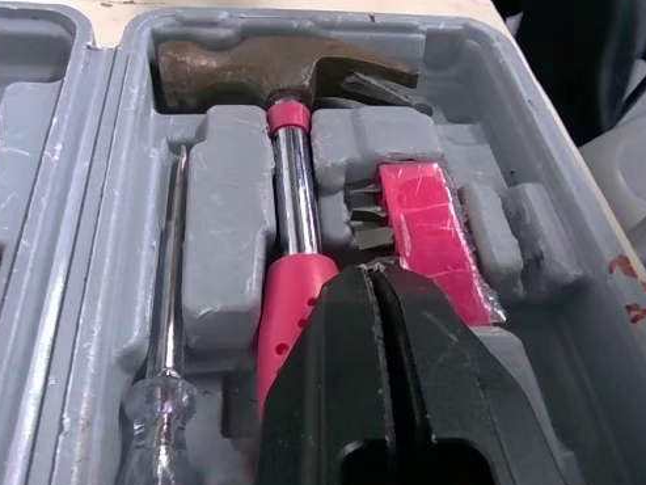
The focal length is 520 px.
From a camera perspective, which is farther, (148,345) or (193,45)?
(193,45)

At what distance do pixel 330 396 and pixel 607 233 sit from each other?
0.289 feet

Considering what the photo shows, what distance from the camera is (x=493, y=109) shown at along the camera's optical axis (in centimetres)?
15.3

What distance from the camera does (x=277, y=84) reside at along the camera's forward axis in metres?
0.141

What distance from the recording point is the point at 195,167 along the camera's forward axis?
0.121 metres

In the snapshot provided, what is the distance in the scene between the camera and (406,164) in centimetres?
12.8

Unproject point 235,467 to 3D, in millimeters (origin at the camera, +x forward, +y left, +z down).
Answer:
(91, 15, 40)

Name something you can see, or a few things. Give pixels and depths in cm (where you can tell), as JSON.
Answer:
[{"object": "pink bit holder", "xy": [427, 224], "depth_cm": 11.8}, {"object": "clear-handled screwdriver", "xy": [159, 401]}]

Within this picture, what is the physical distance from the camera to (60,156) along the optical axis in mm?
117

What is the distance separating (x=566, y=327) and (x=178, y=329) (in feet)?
0.276

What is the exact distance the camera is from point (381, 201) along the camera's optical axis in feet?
0.408

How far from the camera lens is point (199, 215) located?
114 mm

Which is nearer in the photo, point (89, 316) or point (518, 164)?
point (89, 316)

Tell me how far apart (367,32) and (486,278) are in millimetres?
87

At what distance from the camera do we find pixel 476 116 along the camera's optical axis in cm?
15.6

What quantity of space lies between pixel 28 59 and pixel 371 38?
0.100 meters

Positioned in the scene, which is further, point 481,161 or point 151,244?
point 481,161

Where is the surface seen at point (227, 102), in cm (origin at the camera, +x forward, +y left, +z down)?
(14.4, 2.7, -3.9)
